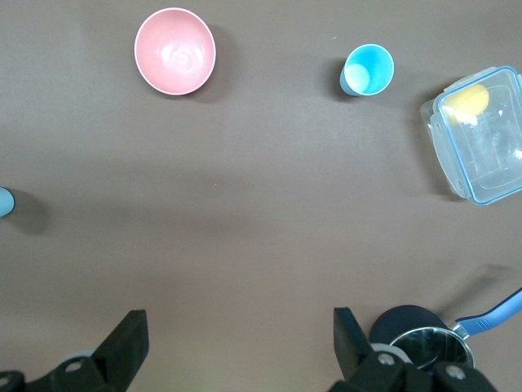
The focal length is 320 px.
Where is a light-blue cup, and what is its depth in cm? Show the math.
Pixel: (369, 69)
Opposite edges: (366, 44), (366, 95)
Size in the image = 95 - 44 = 51 px
True size: about 8.0 cm
Distance from the camera = focal length * true size / size in the image = 320 * 8.0 / 51 = 50.2 cm
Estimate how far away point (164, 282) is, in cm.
64.3
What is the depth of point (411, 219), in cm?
60.8
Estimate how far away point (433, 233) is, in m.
0.612
